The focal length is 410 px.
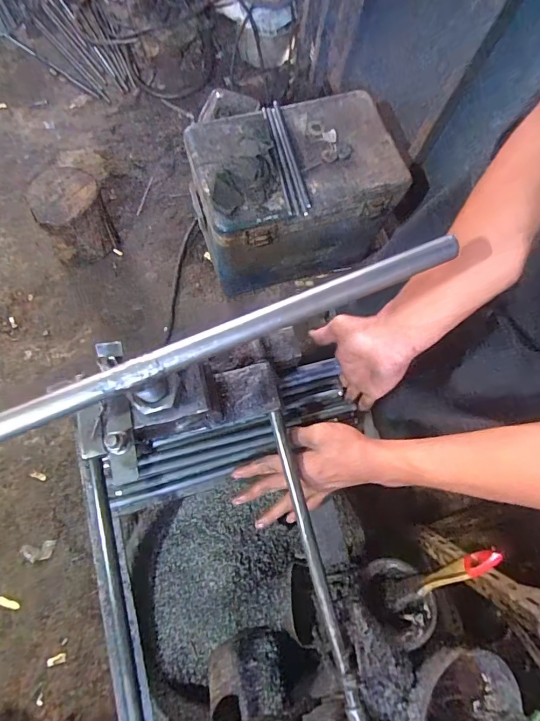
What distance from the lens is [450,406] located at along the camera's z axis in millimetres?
739

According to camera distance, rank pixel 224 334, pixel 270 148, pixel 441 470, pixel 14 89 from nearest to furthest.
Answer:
pixel 224 334 → pixel 441 470 → pixel 270 148 → pixel 14 89

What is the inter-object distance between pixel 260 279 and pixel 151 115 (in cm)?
80.7

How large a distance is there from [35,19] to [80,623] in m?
2.093

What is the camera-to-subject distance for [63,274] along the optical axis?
49.87 inches

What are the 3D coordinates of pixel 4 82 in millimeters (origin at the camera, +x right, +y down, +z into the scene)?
(-978, -1022, 1469)

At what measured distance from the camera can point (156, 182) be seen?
4.584ft

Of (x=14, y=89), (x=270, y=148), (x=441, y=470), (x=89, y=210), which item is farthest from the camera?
(x=14, y=89)

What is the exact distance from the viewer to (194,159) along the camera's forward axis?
976mm

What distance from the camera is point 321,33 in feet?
4.205

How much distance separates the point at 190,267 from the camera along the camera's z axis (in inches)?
51.57

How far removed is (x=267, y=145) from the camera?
0.966 meters

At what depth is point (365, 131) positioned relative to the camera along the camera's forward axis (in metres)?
1.032

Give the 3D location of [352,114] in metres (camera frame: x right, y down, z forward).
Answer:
(0.213, -0.635, 1.059)

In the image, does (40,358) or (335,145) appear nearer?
(335,145)

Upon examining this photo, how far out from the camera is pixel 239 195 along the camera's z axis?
3.080 ft

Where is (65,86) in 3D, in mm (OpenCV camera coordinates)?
(-744, -997, 1459)

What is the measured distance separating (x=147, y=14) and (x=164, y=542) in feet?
5.940

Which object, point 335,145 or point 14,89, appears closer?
point 335,145

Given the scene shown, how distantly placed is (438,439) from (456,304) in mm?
136

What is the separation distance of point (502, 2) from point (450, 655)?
1009mm

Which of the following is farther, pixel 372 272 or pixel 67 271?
pixel 67 271

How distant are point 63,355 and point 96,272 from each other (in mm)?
278
